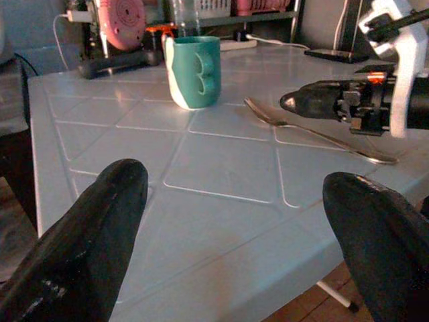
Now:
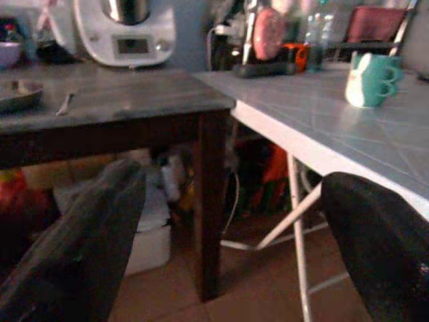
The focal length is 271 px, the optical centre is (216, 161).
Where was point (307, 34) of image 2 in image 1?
[175, 12]
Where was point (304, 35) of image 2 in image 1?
[174, 14]
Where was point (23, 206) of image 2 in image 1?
out of view
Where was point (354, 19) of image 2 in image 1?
out of view
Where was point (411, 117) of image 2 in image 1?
[244, 117]
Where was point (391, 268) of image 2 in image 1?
on the gripper
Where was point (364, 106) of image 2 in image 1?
[193, 108]
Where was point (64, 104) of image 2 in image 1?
out of view
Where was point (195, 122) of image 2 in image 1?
out of view
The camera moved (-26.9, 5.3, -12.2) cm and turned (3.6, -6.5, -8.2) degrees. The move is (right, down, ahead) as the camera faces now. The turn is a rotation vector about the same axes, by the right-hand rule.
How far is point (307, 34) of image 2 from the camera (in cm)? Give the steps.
In image 1: (175, 12)
Lens distortion: small
Corrected for the turn = (175, 12) rotated by (-3.6, 6.5, 8.2) degrees = (226, 32)
Shift in x = 226 - 307 = -81 px
Pixels from centre = 226 - 216 = 10 px
Depth = (focal length · move right - pixels from centre · move ahead) / shift = (271 · (-26.9) - 10 · (-12.2)) / (-81) = (-7289.9 - (-122)) / (-81) = -7167.9 / (-81) = 88.5 cm
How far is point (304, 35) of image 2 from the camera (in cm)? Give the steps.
In image 1: (174, 14)
Lens distortion: small
Corrected for the turn = (174, 14) rotated by (-3.6, 6.5, 8.2) degrees = (225, 34)
Shift in x = 225 - 304 = -79 px
Pixels from centre = 225 - 216 = 9 px
Depth = (focal length · move right - pixels from centre · move ahead) / shift = (271 · (-26.9) - 9 · (-12.2)) / (-79) = (-7289.9 - (-109.8)) / (-79) = -7180.1 / (-79) = 90.9 cm
